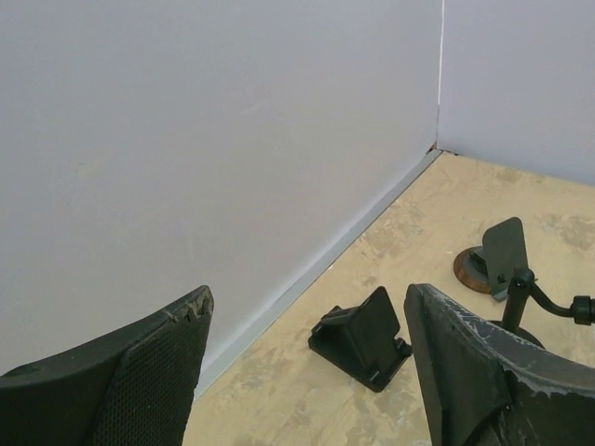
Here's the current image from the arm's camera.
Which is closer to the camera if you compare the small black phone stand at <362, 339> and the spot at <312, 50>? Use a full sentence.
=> Looking at the small black phone stand at <362, 339> and the spot at <312, 50>, what sits nearer the lens is the small black phone stand at <362, 339>.
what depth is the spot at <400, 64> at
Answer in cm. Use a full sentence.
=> The camera sees the spot at <400, 64> at a depth of 67.6 cm.
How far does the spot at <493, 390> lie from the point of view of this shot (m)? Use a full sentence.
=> The estimated depth of the spot at <493, 390> from the camera is 0.077 m.
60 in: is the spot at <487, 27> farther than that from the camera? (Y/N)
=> N
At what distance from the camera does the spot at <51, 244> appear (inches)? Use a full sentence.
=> Seen from the camera, the spot at <51, 244> lies at a depth of 13.5 in.
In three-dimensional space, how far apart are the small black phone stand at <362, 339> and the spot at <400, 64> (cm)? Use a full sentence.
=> Between the small black phone stand at <362, 339> and the spot at <400, 64>, the distance is 48.2 cm.
